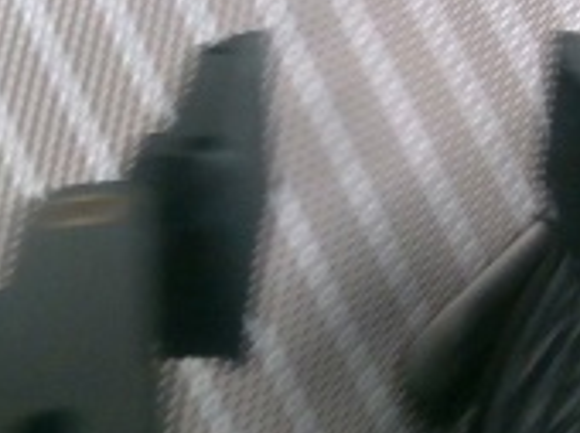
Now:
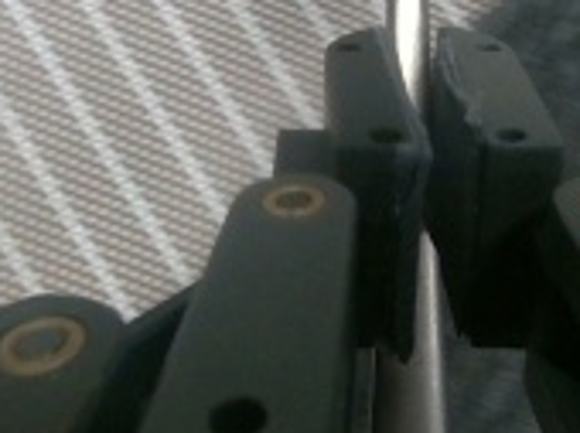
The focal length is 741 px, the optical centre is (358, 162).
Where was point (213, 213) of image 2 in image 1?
[319, 300]
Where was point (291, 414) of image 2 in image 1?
on the gripper
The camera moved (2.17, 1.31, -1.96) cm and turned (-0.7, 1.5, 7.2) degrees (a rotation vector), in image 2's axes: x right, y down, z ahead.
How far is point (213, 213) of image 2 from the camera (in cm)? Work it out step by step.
Match in image 1: (319, 300)
Lens distortion: small
Without the rotation = (319, 300) rotated by (0.7, -1.5, -7.2) degrees = (317, 296)
Disparity in x = 317 - 213 = 104 px
Pixels from centre = 317 - 358 = -41 px
Depth = (focal length * move right - pixels from centre * move ahead) / disparity = (741 * 2.17 - (-41) * (-1.96)) / 104 = (1607.97 - 80.36) / 104 = 1527.61 / 104 = 14.7 cm
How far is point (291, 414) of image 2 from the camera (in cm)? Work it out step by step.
Match in image 1: it moves with the camera, so can't triangulate
Estimated depth: about 5.4 cm
